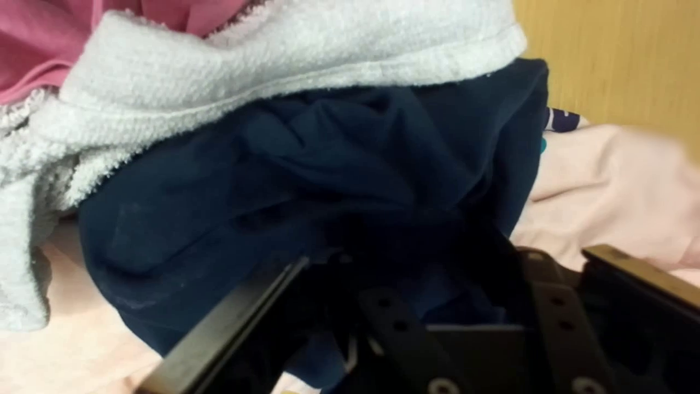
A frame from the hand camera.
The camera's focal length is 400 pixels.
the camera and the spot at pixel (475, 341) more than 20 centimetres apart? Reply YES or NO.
NO

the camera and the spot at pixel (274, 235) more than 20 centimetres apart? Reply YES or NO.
NO

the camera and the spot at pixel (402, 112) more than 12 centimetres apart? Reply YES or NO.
YES

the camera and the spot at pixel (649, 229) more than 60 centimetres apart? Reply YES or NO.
NO

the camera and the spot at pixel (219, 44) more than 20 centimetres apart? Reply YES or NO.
NO

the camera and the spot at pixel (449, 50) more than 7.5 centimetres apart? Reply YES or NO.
YES

